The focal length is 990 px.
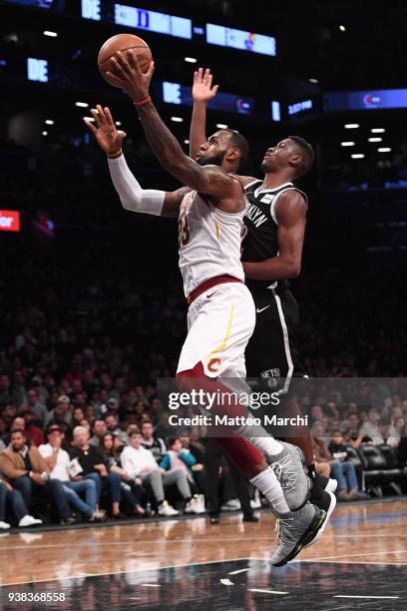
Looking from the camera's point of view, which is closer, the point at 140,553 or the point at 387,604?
the point at 387,604

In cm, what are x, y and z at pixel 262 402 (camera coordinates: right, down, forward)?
(34, 55, 565)

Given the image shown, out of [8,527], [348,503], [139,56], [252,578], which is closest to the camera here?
[139,56]

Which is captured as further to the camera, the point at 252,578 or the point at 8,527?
the point at 8,527

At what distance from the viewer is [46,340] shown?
59.6 feet

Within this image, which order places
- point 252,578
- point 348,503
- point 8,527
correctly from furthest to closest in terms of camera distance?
point 348,503
point 8,527
point 252,578

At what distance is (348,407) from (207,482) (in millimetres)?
5080

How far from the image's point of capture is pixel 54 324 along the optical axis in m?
18.8

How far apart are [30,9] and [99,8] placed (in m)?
1.83

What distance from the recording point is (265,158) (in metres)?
5.91

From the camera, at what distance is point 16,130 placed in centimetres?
2800

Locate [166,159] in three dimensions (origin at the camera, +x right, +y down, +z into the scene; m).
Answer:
(-0.18, -0.72, 4.87)

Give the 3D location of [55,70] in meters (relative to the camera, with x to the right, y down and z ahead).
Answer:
(-3.69, -5.86, 24.75)

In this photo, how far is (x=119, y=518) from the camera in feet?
42.8

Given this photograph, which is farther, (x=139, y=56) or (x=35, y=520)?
(x=35, y=520)

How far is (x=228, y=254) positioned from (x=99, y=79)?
21085mm

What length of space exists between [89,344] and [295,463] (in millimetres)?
14073

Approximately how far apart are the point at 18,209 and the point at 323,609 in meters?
18.2

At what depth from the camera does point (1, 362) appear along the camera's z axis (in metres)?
16.1

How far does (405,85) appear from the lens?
98.6ft

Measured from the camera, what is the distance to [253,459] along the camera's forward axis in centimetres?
513

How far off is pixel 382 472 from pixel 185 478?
4100 millimetres

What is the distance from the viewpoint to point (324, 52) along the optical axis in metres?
31.8
